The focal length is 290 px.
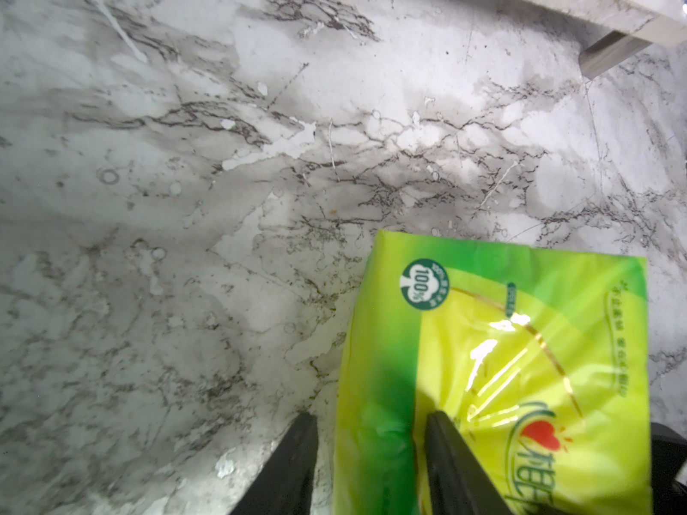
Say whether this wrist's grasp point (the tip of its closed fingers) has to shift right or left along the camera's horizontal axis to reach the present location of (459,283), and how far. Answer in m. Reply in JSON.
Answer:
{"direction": "right", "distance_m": 0.029}

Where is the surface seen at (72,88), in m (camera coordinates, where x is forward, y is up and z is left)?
(0.109, 0.055, 0.094)

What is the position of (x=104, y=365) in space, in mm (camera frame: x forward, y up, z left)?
(106, -35, 82)

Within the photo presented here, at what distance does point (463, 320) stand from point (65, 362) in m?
0.131

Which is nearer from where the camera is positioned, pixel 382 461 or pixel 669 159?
pixel 382 461

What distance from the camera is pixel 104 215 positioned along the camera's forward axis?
109 mm

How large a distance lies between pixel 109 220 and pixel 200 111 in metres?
0.052

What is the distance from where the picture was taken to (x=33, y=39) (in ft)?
0.350

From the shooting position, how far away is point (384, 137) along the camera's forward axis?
153mm

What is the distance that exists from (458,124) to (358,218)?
0.089 metres

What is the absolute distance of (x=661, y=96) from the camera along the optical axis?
0.893 feet

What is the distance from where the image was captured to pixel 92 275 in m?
0.107

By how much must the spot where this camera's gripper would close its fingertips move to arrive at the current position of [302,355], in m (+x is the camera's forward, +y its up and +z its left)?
(0.036, 0.011, 0.025)

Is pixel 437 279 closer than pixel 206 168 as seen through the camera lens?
Yes

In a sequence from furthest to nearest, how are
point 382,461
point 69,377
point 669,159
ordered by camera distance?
point 669,159 → point 69,377 → point 382,461

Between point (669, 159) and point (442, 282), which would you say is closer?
point (442, 282)

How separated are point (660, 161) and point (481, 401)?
0.353m

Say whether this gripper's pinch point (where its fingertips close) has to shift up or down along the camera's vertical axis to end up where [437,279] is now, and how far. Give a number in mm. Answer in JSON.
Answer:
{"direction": "up", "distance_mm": 45}

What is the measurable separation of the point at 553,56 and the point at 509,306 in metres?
0.227

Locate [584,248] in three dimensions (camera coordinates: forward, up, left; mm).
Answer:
(211, 7, -188)

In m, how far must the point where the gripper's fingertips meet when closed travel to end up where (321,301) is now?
0.055

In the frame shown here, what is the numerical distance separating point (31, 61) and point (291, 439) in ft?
0.469

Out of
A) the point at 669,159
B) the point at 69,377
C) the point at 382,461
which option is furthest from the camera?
the point at 669,159

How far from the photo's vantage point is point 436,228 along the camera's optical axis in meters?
0.161

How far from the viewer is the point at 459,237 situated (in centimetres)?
16.6

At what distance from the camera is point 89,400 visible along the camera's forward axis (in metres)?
0.104

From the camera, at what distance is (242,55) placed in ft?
0.427
